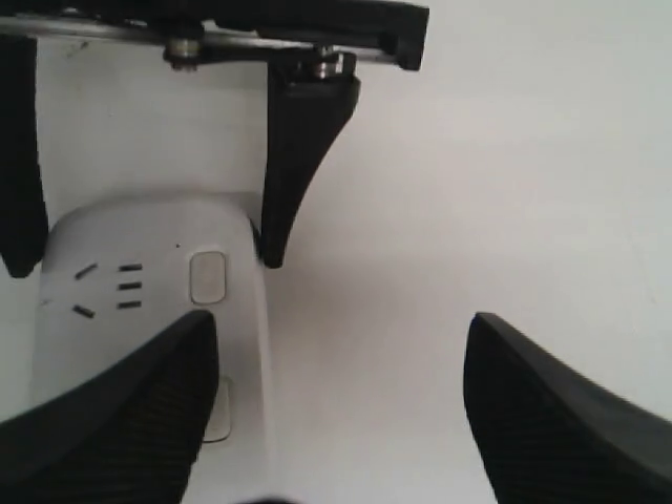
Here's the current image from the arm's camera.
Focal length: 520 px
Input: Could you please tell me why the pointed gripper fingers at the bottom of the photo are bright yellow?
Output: The pointed fingers at the bottom are actually black, not bright yellow.
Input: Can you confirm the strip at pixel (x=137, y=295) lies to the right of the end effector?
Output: no
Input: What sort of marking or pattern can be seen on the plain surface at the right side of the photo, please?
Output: None, it looks plain
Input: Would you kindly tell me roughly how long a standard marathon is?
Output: About 42 kilometres
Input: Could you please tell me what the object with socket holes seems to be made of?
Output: It seems to be made of smooth, light-coloured plastic.
